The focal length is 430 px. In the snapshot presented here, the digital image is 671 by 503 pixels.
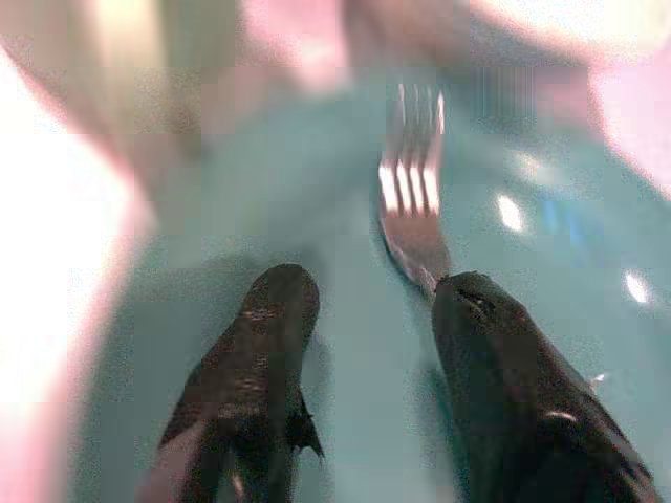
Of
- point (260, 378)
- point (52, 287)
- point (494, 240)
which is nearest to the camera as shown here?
point (260, 378)

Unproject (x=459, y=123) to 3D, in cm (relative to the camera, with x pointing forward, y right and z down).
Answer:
(15.1, 4.2, -4.7)

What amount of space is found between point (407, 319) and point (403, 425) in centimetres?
3.1

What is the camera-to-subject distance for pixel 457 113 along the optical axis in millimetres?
152

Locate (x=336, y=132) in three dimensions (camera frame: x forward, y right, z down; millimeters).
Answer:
(136, -2, -39)

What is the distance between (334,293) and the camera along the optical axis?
4.92 inches

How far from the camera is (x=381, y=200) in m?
0.137

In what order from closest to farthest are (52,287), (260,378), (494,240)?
(260,378)
(52,287)
(494,240)

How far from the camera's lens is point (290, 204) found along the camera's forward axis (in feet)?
0.410

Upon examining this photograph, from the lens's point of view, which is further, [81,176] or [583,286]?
[583,286]

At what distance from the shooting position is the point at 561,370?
0.064 meters

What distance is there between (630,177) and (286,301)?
0.149 m

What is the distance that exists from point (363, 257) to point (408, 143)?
4.3cm

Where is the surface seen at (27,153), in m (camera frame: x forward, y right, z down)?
(0.119, -0.089, -0.028)

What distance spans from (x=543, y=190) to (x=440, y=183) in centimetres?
4.2

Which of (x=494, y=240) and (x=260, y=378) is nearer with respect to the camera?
(x=260, y=378)

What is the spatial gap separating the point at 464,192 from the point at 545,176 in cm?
3.3

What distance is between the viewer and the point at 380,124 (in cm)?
14.2

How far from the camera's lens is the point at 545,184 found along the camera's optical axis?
0.158 meters

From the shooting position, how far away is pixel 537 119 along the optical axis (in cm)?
15.8

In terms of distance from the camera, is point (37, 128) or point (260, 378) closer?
point (260, 378)

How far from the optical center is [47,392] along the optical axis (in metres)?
0.099
